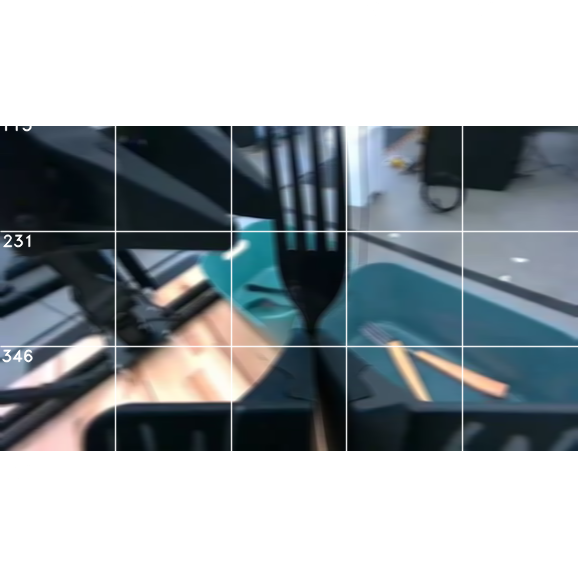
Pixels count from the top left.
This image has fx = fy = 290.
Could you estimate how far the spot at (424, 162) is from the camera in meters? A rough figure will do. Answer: 2.15 m
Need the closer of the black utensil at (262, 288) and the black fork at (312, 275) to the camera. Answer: the black fork
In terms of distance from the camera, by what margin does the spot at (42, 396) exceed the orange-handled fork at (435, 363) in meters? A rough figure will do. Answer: 0.10 m
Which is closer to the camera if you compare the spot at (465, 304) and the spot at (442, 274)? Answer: the spot at (465, 304)
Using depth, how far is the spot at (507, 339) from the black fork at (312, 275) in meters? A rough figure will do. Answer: 0.35 m
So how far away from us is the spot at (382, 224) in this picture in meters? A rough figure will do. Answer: 2.16 m
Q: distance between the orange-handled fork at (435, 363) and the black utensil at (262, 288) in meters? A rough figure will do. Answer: 0.36 m
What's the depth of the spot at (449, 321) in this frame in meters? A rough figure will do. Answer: 0.40 m
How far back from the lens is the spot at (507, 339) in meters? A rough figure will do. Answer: 0.34 m
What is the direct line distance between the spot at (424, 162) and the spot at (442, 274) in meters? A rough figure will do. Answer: 0.99 m
